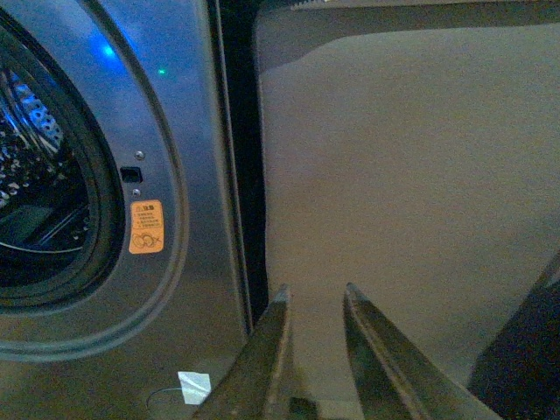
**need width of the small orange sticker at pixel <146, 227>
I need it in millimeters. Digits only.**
35

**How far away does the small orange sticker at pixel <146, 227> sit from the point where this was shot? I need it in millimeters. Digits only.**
346

